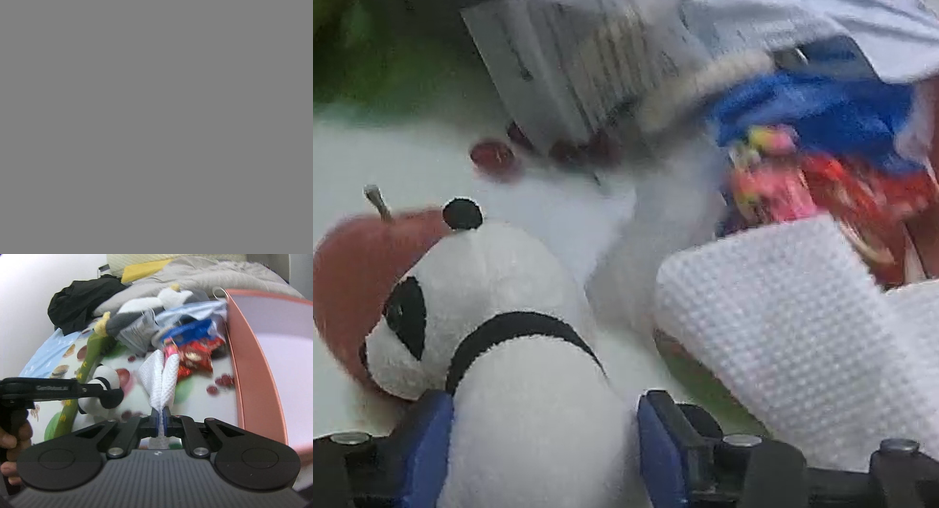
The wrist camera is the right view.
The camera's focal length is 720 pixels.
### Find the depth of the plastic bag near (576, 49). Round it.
It's about 0.27 m away.

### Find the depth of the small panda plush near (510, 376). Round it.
It's about 0.15 m away.

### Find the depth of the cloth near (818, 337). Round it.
It's about 0.23 m away.

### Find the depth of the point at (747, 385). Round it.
It's about 0.24 m away.

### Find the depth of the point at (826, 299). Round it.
It's about 0.23 m away.

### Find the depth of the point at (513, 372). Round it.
It's about 0.16 m away.

